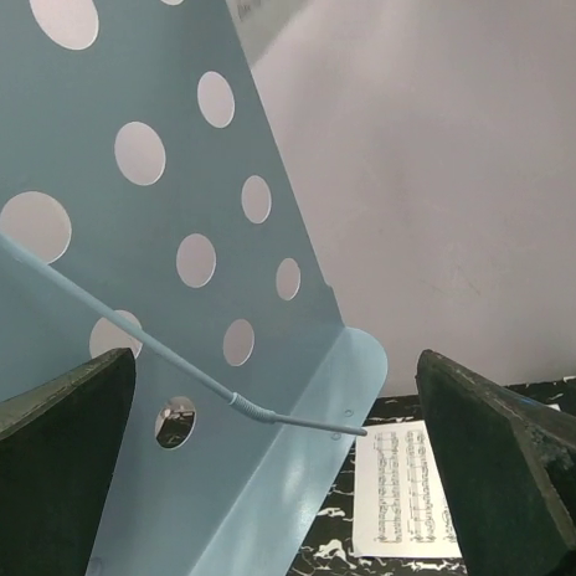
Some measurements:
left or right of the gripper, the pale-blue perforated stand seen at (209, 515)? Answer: Left
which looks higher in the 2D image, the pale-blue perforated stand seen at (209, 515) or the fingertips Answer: The fingertips
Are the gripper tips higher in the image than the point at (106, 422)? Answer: Yes
